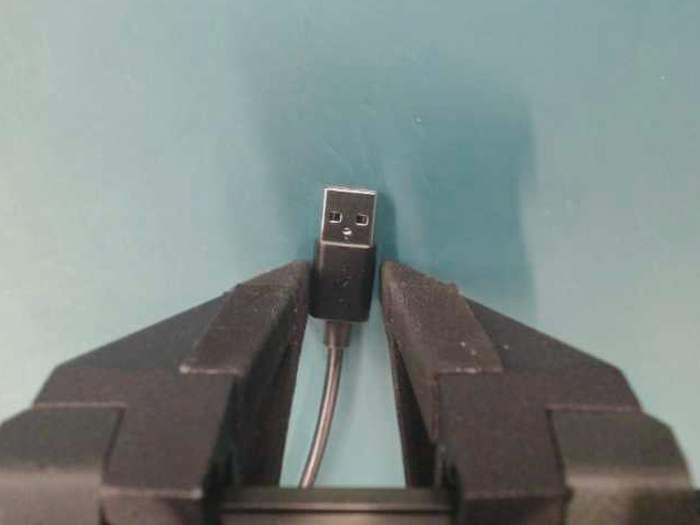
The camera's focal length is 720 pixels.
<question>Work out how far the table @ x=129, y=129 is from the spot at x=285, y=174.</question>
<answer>3.7cm.</answer>
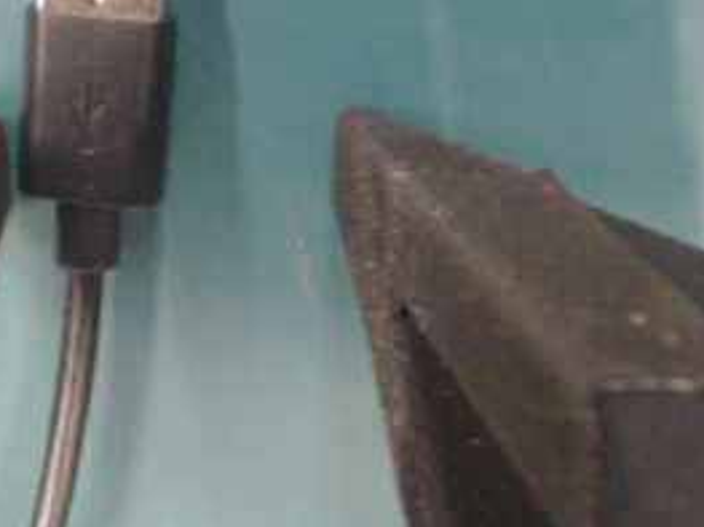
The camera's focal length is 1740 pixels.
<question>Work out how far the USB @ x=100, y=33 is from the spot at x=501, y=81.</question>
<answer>4.2cm.</answer>
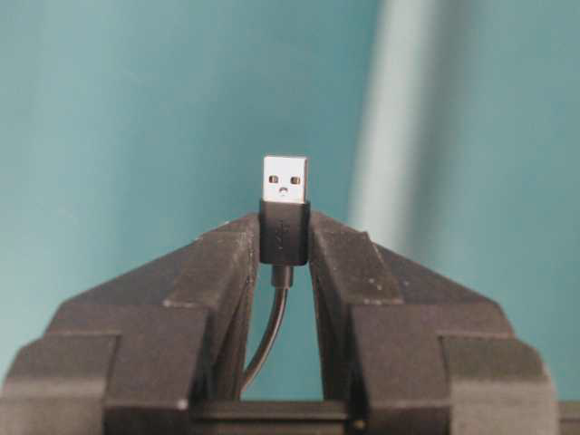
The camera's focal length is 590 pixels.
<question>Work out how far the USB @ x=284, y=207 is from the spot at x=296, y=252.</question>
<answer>1.3cm.</answer>
